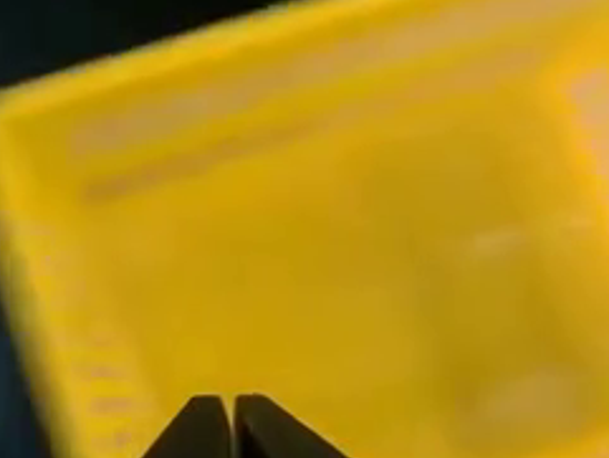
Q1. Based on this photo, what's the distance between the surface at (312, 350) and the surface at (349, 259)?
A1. approximately 2.9cm

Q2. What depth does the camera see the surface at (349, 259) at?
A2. approximately 24.9cm

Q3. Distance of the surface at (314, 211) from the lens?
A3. approximately 25.0cm

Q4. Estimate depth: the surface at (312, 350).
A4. approximately 24.0cm

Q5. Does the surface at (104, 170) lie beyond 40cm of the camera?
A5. no

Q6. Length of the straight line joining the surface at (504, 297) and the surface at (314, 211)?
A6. approximately 6.2cm

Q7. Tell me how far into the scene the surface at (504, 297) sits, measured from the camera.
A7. approximately 25.6cm

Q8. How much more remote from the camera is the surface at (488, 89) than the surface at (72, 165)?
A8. approximately 5.8cm

